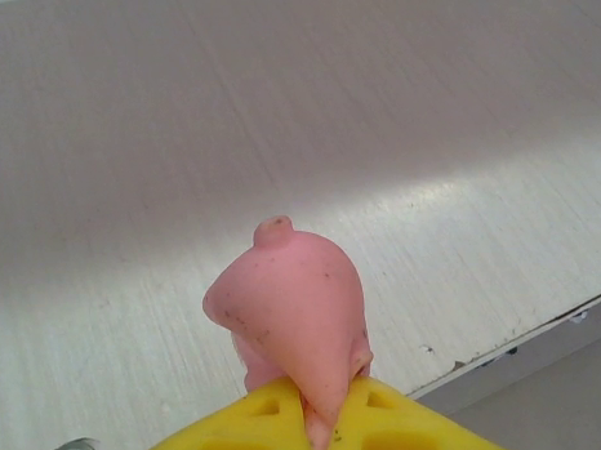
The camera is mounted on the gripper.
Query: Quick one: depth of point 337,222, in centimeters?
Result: Point 337,222 appears at a camera distance of 15.8 centimeters.
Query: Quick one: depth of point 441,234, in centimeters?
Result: Point 441,234 appears at a camera distance of 15.8 centimeters.
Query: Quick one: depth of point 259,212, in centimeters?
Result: Point 259,212 appears at a camera distance of 15.8 centimeters.
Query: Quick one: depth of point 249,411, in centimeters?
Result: Point 249,411 appears at a camera distance of 7.9 centimeters.
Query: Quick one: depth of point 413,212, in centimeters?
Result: Point 413,212 appears at a camera distance of 16.2 centimeters.
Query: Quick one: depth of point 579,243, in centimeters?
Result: Point 579,243 appears at a camera distance of 16.0 centimeters.
